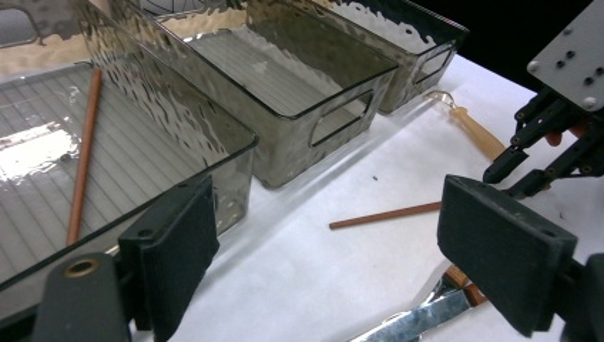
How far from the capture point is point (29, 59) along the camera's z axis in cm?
29.0

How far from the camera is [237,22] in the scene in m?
0.418

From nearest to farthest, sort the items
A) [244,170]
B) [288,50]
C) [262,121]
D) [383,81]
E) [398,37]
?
[244,170]
[262,121]
[383,81]
[288,50]
[398,37]

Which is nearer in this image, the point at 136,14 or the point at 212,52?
the point at 136,14

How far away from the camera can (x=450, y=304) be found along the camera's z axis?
8.10 inches

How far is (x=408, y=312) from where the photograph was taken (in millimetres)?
198

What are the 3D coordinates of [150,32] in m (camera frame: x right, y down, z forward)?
(-0.129, -0.119, 0.262)

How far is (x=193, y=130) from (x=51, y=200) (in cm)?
10.5

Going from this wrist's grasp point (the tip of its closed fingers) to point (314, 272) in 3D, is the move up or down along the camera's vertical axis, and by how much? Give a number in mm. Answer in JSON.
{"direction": "down", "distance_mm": 63}

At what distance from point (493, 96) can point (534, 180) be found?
22.7cm

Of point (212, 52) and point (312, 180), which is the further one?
point (212, 52)

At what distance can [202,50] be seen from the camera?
379mm

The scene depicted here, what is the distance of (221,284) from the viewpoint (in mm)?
197

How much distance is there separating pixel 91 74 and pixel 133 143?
0.109 metres

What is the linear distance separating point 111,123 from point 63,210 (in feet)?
0.306

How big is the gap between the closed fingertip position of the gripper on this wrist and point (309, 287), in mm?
117

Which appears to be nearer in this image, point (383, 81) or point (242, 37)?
point (383, 81)

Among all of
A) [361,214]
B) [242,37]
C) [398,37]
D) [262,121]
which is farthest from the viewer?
[398,37]

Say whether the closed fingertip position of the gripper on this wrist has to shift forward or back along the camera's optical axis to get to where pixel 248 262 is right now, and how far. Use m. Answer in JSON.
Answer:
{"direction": "forward", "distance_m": 0.096}

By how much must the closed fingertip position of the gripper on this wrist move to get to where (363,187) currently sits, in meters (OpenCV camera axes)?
(0.046, 0.007, 0.165)

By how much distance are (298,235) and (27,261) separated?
6.54 inches

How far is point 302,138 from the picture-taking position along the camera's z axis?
23.1 cm

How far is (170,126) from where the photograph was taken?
261 mm

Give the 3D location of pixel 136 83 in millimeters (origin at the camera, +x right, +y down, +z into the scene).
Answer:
(-145, -77, 269)

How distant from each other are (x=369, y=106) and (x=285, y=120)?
0.395 feet

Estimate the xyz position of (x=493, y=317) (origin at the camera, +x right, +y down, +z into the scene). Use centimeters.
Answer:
(13.5, 10.2, 21.5)

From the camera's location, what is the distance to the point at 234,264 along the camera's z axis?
208 millimetres
